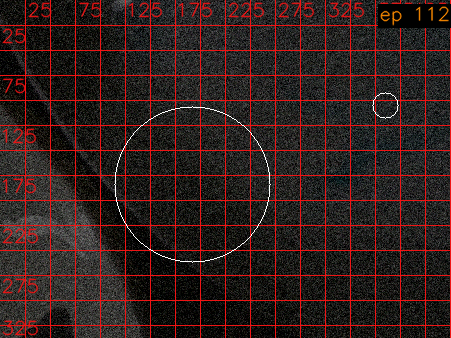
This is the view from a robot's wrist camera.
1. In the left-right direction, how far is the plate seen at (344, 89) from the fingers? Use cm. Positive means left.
-3.5
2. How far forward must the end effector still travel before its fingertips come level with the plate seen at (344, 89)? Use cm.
1.3
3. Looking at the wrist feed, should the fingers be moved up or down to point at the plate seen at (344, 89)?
up
